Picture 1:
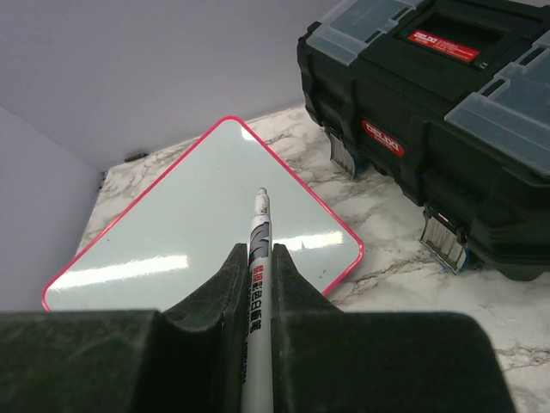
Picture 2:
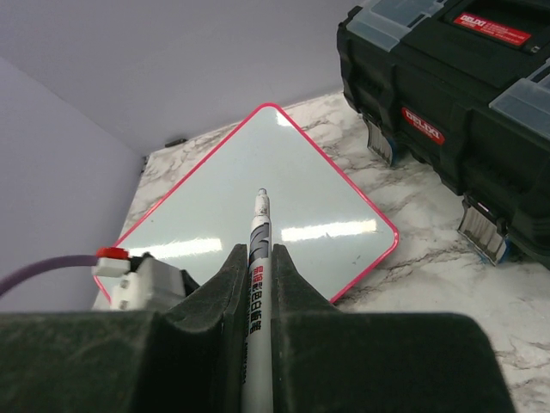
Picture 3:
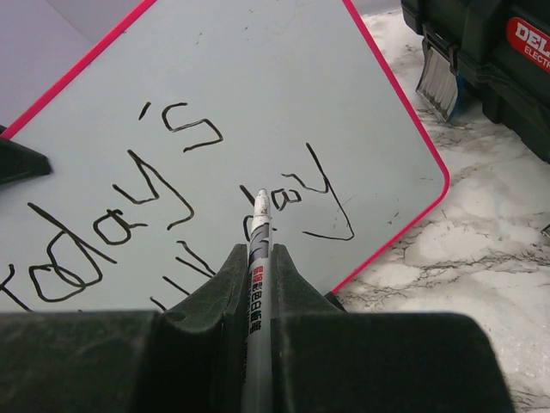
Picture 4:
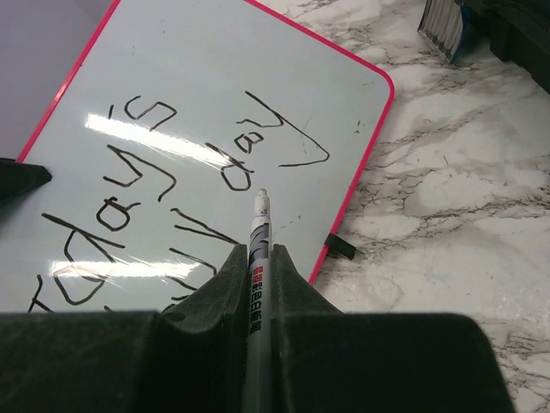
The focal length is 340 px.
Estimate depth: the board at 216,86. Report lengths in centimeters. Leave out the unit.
33.8
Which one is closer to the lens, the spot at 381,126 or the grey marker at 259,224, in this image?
grey marker at 259,224
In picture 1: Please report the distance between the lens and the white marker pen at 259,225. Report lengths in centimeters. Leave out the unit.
15.7
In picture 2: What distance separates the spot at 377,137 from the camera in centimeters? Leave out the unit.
57.0
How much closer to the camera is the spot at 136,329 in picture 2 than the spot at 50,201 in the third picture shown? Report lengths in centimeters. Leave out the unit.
22.5
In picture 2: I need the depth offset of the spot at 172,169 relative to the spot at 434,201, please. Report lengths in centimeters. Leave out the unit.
40.8
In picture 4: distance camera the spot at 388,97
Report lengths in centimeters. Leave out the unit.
36.4
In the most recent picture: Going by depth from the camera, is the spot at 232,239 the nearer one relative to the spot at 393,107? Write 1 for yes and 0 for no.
1
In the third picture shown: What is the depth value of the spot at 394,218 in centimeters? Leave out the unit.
33.4
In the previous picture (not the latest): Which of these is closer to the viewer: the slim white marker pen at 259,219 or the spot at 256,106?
slim white marker pen at 259,219
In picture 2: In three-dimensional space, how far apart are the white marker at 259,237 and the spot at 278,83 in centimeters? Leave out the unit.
67.0
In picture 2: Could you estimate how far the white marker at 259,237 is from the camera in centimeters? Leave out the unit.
14.8
